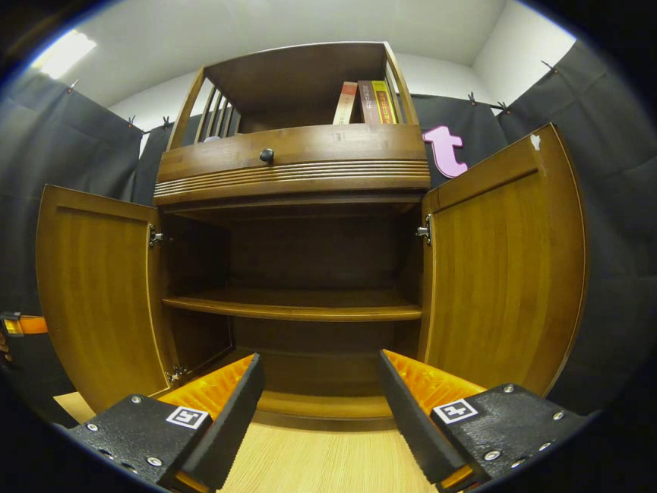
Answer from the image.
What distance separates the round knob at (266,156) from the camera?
38.0 centimetres.

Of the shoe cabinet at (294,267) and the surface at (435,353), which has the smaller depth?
The surface at (435,353).

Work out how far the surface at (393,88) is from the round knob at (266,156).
50.1 centimetres.

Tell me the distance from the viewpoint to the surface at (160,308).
42.9 centimetres.

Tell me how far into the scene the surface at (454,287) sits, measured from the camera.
30.5 centimetres.

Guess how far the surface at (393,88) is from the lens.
55.9 centimetres.

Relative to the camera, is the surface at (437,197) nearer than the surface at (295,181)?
Yes.

